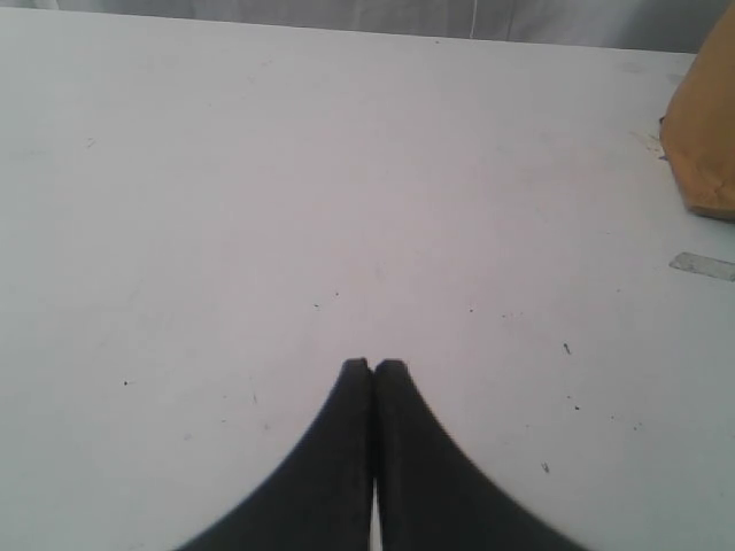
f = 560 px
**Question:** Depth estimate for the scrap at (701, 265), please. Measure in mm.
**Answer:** 377

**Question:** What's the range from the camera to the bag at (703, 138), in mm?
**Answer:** 415

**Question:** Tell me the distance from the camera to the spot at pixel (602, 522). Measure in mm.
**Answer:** 238

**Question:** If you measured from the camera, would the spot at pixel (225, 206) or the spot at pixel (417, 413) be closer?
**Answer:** spot at pixel (417, 413)

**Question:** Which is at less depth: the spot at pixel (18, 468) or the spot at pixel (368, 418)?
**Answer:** spot at pixel (368, 418)

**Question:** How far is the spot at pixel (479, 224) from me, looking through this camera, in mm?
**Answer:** 399

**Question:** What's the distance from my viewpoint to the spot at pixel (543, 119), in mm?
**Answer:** 530

